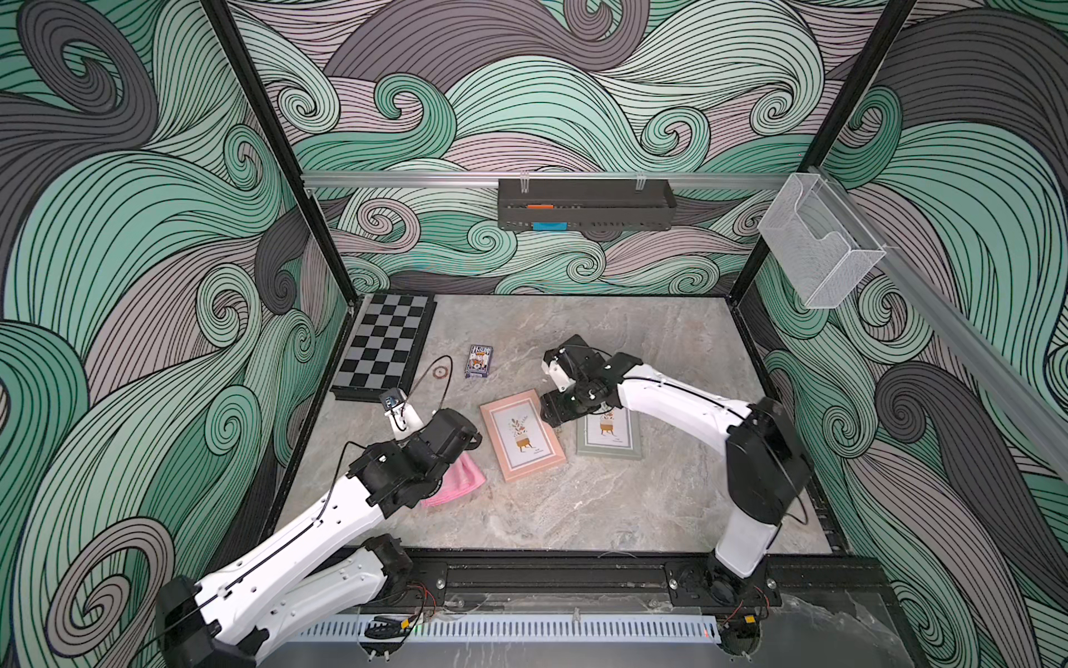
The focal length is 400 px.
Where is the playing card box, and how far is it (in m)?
(478, 366), 1.051 m
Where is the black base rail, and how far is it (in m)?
(430, 580), 0.746 m
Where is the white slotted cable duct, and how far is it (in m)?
(335, 630), 0.707 m
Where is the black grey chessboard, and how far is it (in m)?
(389, 328), 1.110 m
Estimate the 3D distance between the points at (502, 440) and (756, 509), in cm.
54.6
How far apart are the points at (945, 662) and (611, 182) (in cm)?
104.9
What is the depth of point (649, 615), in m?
0.721
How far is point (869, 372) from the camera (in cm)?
80.1
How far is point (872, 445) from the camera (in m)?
0.797
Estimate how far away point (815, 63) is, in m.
0.796
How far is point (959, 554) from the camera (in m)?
0.636
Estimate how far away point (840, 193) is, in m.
0.848
